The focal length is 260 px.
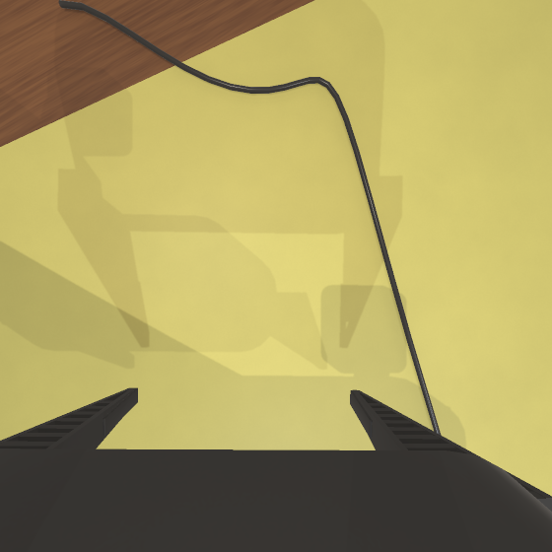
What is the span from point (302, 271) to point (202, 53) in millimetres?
140

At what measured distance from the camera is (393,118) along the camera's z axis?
0.154m

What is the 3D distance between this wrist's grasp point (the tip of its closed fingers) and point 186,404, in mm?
43

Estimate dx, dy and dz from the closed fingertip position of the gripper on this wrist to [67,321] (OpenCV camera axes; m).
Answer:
(-0.104, -0.034, 0.018)

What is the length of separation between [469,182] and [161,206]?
7.26 inches

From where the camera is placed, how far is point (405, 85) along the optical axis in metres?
0.154

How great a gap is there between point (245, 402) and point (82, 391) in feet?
0.308

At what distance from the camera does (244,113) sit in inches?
5.95

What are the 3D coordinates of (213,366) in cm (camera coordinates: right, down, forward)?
(-3.6, 5.3, 15.0)

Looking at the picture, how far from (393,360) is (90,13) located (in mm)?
267

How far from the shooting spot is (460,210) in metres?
0.155

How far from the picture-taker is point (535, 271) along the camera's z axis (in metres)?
0.156

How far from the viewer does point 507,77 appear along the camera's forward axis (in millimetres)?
156

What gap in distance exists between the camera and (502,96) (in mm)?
156

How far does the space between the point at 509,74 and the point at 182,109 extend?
198mm

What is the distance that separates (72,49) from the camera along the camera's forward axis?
14.9 cm

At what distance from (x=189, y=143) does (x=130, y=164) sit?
3.6cm

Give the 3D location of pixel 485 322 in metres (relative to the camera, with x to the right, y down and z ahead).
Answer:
(0.126, 0.028, 0.155)

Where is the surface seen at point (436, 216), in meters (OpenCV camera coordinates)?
(0.096, -0.036, 0.154)

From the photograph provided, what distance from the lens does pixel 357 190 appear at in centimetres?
15.3

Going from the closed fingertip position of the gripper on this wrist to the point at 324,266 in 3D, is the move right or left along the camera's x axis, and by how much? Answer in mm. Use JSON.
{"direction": "right", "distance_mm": 44}
